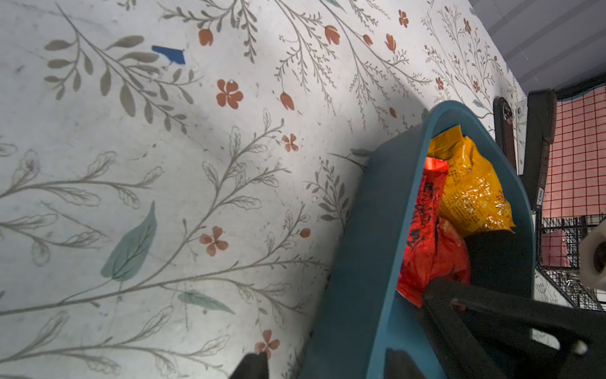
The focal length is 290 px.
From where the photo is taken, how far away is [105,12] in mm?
144

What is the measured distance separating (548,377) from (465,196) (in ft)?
0.43

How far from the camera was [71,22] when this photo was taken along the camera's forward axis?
0.14m

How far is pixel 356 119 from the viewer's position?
22.7 centimetres

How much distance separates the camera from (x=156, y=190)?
0.470ft

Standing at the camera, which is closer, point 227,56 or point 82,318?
point 82,318

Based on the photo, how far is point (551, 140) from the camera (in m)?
0.33

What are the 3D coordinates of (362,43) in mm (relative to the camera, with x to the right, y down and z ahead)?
(51, -114, 245)

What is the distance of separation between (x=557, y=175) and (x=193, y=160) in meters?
0.51

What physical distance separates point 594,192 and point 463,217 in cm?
30.3

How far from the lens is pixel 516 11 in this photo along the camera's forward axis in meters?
0.41

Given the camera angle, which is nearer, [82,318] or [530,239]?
[82,318]

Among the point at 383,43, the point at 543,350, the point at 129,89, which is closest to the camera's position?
the point at 543,350

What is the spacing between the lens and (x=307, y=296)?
178 millimetres

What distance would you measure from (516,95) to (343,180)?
0.40m

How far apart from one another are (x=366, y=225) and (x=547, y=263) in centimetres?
36.8

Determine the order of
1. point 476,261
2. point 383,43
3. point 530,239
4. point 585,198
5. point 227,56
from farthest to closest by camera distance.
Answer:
point 585,198 > point 383,43 > point 476,261 > point 530,239 > point 227,56

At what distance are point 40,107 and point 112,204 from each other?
44 millimetres

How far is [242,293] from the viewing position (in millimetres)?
157

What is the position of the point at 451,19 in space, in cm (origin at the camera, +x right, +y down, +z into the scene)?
(18.0, -19.1, 34.6)

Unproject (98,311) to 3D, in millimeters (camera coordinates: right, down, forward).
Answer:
(-84, 47, 124)

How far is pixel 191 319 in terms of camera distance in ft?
0.47
